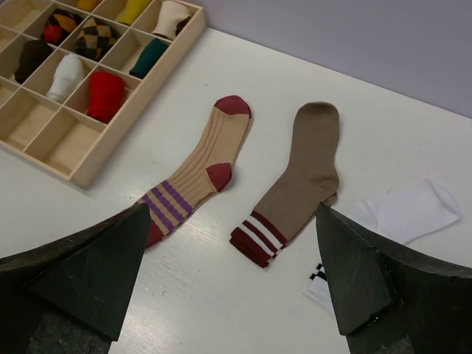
> Measuring the tan sock at 203,175's sideways offset from the gripper along the camera's right-to-left axis, is it negative or positive? Return JSON.
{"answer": "positive"}
> Does moving the tan sock at 203,175 leftward, as the camera sees it, eat into the gap between it and the brown sock at 308,182? Return JSON.
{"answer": "no"}
